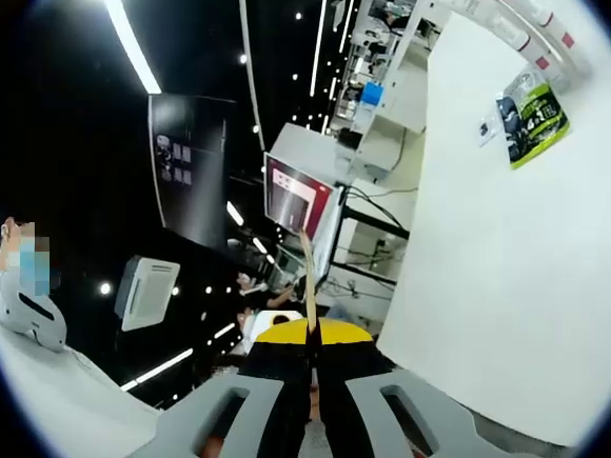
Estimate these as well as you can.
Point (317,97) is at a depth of 490.7 centimeters.
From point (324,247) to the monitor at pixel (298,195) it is 21.5 centimeters.
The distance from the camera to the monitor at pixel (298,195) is 68.3 centimeters.
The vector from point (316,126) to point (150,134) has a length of 502.2 centimeters.
